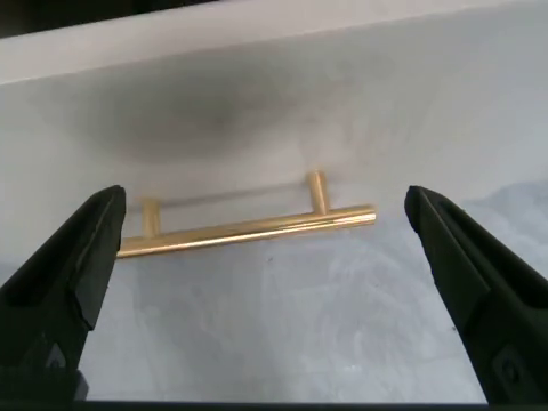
What depth would a depth sensor at the camera report for pixel [424, 327] (inches)? Roughly is fine. Digits only. 25
What's the z-distance of pixel [235, 265] from the camera (inches)? Roughly is fine. Digits only. 26
Guess how far pixel [91, 363] is from the lens. [inches] Roughly is fine. Digits only. 24
